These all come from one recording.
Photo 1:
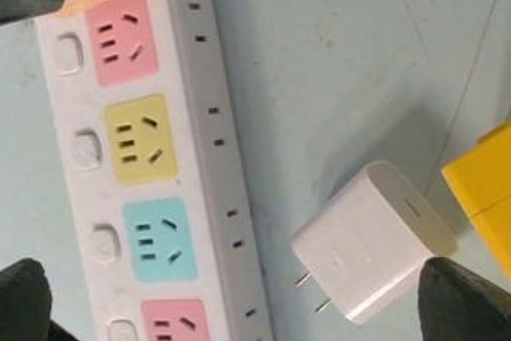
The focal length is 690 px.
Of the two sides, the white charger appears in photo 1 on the right.
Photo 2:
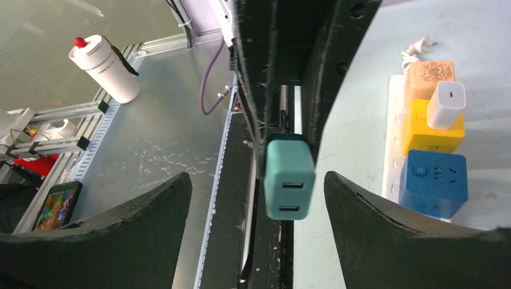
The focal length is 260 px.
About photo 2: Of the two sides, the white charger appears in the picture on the right.
